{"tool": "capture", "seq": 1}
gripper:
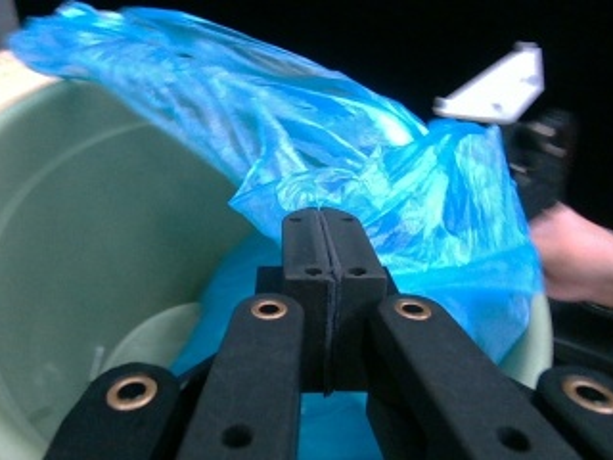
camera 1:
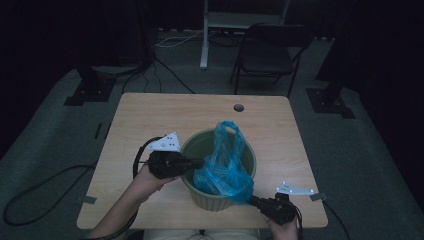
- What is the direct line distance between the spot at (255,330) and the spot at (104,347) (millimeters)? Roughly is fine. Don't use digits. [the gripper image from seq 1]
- two hundred ten millimetres
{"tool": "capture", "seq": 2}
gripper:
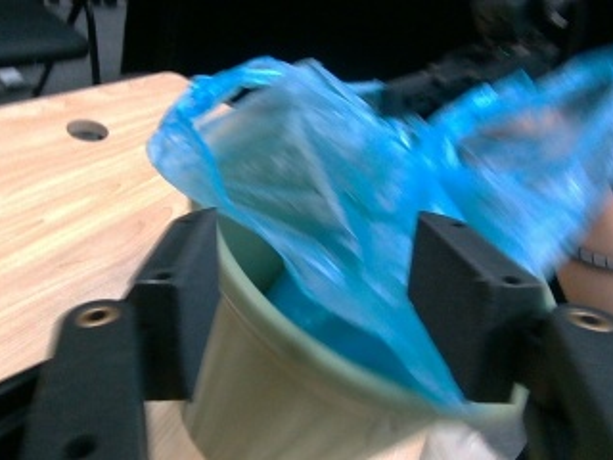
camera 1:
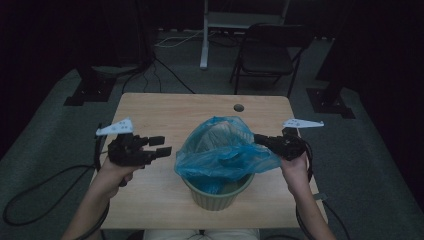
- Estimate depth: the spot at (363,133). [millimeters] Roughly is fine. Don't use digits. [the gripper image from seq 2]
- two hundred twenty-eight millimetres
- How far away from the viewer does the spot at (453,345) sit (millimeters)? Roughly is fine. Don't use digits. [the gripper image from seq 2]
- eighty-seven millimetres
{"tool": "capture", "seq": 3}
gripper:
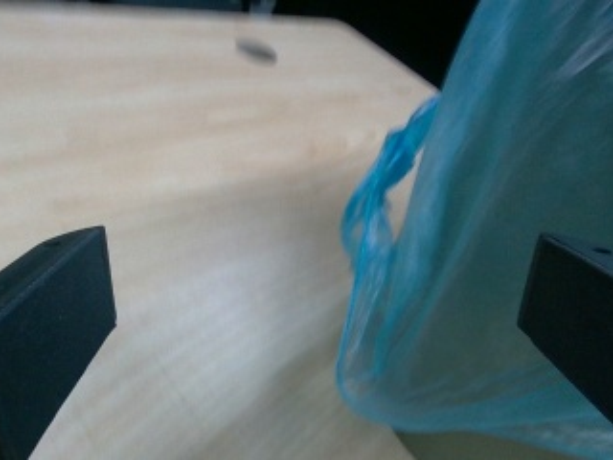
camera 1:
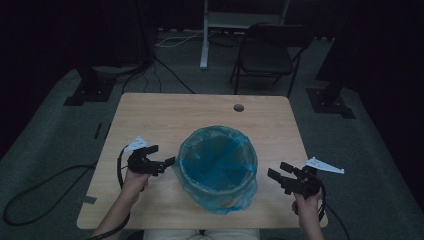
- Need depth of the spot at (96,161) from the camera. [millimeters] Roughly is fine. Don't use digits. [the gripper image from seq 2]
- four hundred eighty-one millimetres
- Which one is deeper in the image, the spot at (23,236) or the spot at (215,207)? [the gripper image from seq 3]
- the spot at (215,207)
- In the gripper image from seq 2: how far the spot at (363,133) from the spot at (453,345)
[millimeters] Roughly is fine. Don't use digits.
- one hundred sixty millimetres
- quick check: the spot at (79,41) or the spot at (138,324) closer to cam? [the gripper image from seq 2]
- the spot at (138,324)
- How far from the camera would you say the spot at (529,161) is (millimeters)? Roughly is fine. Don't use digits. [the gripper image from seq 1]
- two hundred eighty millimetres
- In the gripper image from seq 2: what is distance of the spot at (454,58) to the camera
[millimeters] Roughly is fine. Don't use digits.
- three hundred forty-eight millimetres
